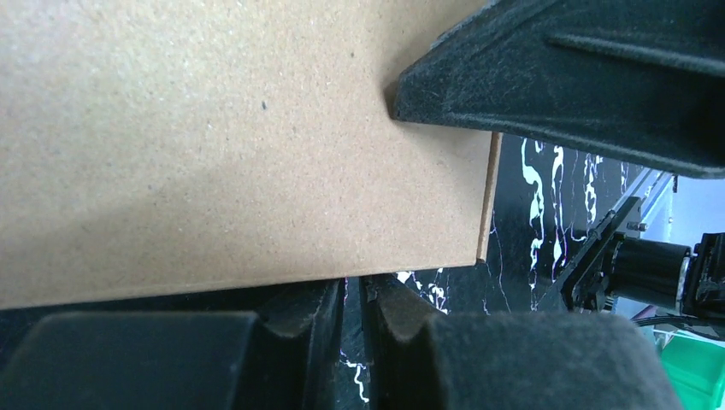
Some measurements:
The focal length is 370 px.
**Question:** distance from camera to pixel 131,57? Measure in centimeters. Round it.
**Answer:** I'd say 6 centimeters.

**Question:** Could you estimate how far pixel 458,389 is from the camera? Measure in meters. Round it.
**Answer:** The camera is 0.03 meters from pixel 458,389.

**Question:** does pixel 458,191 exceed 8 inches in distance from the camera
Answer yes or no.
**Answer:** No.

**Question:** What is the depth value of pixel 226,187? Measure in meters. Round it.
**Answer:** About 0.07 meters from the camera.

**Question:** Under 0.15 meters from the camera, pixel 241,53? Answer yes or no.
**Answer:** Yes.

